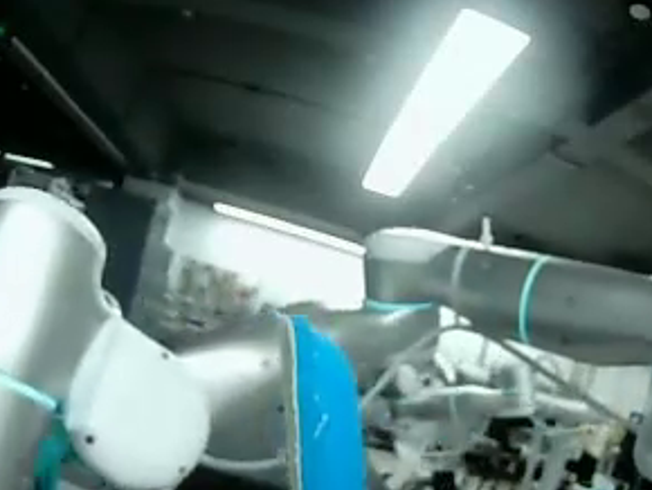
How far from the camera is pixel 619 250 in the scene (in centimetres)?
399.0

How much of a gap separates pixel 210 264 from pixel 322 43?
2674 mm

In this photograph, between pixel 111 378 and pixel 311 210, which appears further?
pixel 311 210

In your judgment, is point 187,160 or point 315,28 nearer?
point 315,28

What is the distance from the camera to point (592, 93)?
2317 mm

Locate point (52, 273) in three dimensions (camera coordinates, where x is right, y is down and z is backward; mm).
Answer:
(-147, 10, -227)

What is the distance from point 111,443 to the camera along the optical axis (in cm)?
23.5

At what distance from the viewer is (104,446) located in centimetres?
23.3

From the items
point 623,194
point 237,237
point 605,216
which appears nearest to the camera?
point 623,194

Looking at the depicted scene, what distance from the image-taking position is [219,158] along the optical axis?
16.553 ft

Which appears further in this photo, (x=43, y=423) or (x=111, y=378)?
(x=111, y=378)

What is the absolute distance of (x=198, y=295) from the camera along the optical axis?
470.7 cm

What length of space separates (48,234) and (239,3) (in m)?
2.995

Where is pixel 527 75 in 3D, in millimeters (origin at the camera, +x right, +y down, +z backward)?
(1134, -1019, -2455)

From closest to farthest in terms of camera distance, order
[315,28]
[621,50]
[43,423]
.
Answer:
1. [43,423]
2. [621,50]
3. [315,28]

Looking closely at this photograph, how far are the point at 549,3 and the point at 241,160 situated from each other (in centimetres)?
371.6

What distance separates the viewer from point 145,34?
336.8 centimetres

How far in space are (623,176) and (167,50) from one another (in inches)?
141.92

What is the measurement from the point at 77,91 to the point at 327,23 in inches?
90.10

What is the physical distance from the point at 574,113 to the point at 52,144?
4587 millimetres

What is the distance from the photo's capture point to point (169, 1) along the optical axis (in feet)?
9.400

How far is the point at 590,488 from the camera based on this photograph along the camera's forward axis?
1863mm

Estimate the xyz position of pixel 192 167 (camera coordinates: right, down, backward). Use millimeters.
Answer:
(-1433, -869, -4976)
